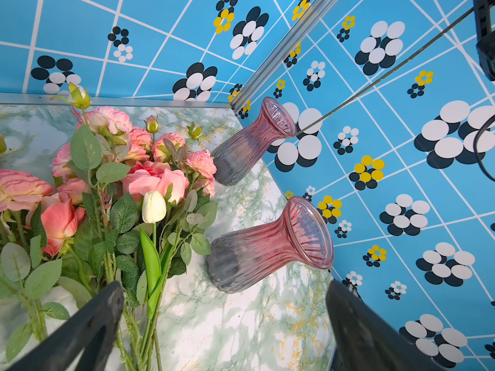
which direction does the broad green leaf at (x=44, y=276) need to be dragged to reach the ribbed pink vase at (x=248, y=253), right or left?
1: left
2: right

2

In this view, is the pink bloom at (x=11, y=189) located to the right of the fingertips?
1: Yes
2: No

2

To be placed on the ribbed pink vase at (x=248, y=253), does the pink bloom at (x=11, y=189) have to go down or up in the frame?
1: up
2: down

2

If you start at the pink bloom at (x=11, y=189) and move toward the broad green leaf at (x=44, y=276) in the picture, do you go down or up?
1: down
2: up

1

